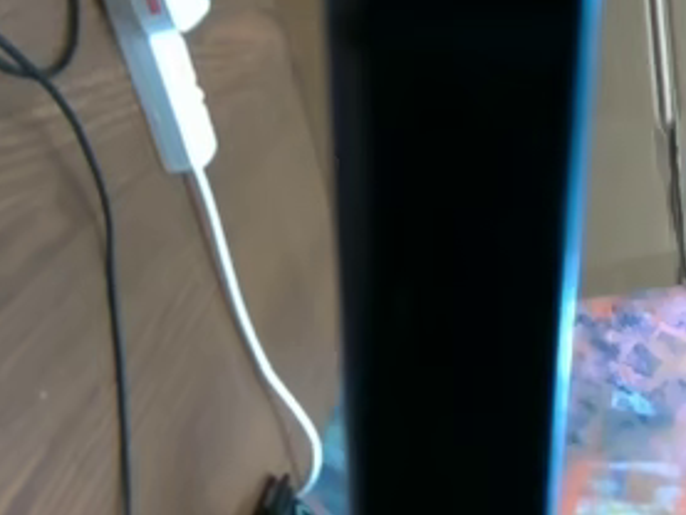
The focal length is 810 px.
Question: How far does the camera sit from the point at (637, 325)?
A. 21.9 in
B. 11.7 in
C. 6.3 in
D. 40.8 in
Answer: D.

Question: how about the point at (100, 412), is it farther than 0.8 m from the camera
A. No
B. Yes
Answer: A.

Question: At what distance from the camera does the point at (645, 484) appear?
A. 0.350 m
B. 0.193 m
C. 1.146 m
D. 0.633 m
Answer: C.

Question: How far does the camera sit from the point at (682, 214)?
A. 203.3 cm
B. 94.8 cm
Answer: B.

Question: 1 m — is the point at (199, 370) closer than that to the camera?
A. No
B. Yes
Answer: B.

